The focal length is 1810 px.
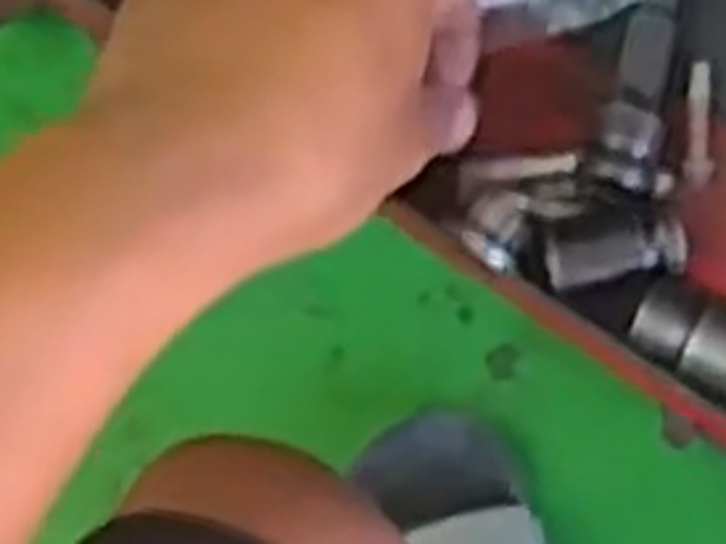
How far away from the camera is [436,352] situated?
1054 millimetres

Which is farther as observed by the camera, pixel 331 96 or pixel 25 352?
pixel 331 96

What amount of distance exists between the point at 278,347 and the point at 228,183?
625 millimetres

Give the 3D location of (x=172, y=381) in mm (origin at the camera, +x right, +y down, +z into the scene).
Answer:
(-105, 60, 1027)

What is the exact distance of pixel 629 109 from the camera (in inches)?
20.65

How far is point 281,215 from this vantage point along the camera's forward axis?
441 millimetres

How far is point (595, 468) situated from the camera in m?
1.011

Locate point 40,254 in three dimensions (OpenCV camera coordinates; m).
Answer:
(-0.070, -0.004, 0.407)

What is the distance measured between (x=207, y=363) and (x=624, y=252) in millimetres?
545

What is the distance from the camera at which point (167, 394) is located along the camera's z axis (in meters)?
1.026

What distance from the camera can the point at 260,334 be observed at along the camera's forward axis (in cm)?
104.2

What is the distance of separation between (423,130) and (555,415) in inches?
21.35

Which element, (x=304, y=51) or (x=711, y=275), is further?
(x=711, y=275)

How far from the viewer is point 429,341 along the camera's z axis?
1.056m

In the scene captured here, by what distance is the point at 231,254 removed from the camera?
432 mm

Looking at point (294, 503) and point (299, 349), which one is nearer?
point (294, 503)

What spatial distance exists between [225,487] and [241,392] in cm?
52.3

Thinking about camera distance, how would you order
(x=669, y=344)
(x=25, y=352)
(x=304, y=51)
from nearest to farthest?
(x=25, y=352) → (x=304, y=51) → (x=669, y=344)

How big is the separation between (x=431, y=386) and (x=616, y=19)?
526 mm

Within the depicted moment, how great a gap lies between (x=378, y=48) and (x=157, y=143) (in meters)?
0.064

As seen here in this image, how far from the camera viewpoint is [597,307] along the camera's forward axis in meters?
0.511

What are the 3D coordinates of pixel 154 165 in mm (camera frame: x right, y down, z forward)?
(-47, -24, 420)

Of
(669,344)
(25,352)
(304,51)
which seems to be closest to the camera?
(25,352)
